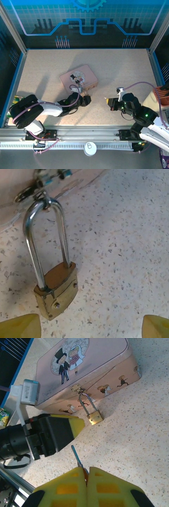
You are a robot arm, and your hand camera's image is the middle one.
Q1. Which way is the padlock located at (57, 290) from the fingertips, left or right, and how far?
A1. 1.9 cm left

Q2. Up or down from the gripper's aim in the wrist cam: how far to the padlock located at (57, 290)?
A2. 0.5 cm up

Q3. Let me know the depth of the padlock located at (57, 290).
A3. 10.9 cm

